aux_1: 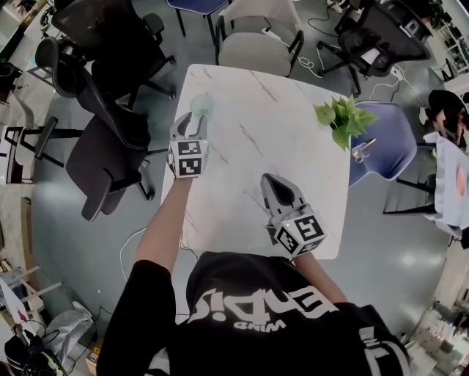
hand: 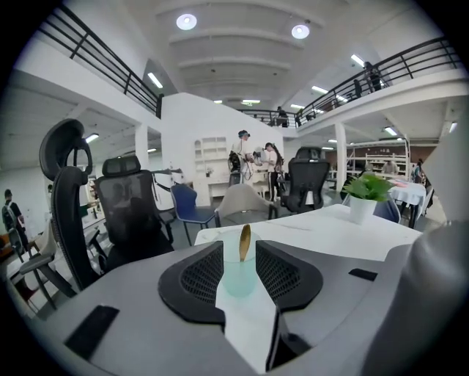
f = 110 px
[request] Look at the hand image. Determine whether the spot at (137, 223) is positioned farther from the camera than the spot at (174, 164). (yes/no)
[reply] no
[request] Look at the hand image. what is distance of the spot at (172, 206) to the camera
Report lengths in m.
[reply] 2.13 meters
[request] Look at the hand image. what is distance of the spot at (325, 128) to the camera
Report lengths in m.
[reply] 3.27 meters
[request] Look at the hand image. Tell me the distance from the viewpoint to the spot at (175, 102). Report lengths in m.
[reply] 2.74 meters
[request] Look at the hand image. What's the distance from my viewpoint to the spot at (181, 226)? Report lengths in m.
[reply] 1.98 meters
